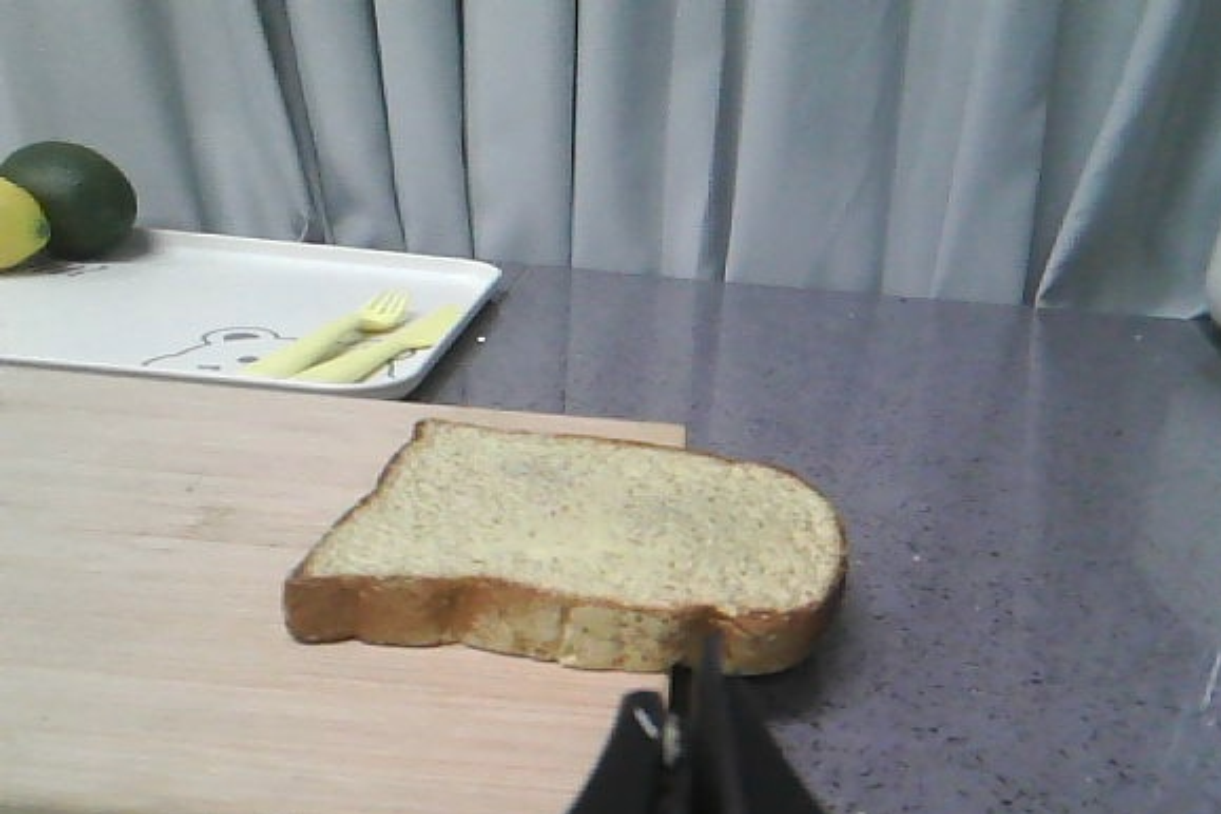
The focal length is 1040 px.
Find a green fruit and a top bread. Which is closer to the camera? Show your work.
Green fruit: at (87, 195), depth: about 61.2 cm
Top bread: at (574, 549), depth: about 28.2 cm
Depths: 28.2 < 61.2
Closer: top bread
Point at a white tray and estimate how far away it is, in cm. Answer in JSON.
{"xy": [180, 304], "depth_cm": 57.0}
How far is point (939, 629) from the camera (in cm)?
32.5
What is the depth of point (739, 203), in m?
0.730
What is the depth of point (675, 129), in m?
0.728
